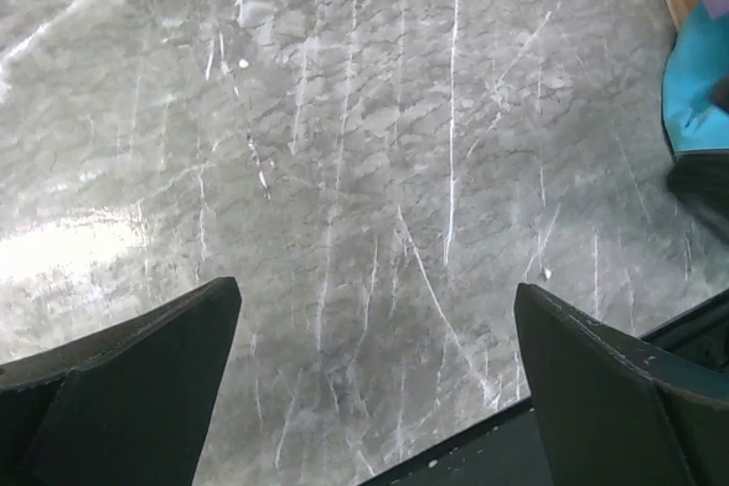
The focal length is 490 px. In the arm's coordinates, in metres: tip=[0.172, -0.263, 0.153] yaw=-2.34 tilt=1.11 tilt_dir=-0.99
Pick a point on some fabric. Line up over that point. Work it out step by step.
Fabric: at (707, 55)
Going straight down, the gripper lands at: (281, 306)
Error right in the picture ≈ 0.327 m
Error up in the picture ≈ 0.215 m
Picture right, in the arm's axes = (cos(yaw), sin(yaw)) = (cos(-2.34), sin(-2.34)) = (-0.696, -0.718)
Picture up, in the arm's axes = (-sin(yaw), cos(yaw)) = (0.718, -0.696)
Move = error right · picture right + error up · picture up = 0.327 · (-0.696, -0.718) + 0.215 · (0.718, -0.696) = (-0.073, -0.384) m
Target = tip + move = (0.172, -0.263) + (-0.073, -0.384) = (0.099, -0.647) m
Distance to move = √((-0.073)² + (-0.384)²) = 0.391 m
Lined up before the move (within 0.02 m)? 0.391 ≥ 0.02, so no
